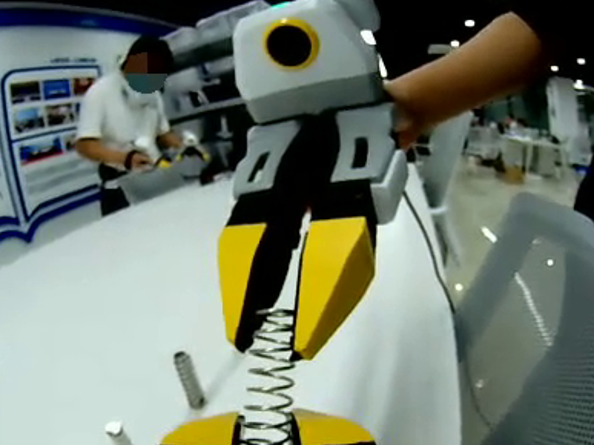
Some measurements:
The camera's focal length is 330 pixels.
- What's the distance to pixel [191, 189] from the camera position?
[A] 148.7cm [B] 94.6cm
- [A]
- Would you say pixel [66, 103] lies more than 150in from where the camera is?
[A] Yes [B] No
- [B]
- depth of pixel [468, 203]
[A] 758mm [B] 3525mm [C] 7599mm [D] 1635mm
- [B]
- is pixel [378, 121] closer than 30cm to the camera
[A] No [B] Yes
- [B]
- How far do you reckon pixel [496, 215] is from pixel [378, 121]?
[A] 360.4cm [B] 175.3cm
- [A]
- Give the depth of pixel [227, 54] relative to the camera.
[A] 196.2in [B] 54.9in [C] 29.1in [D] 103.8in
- [D]
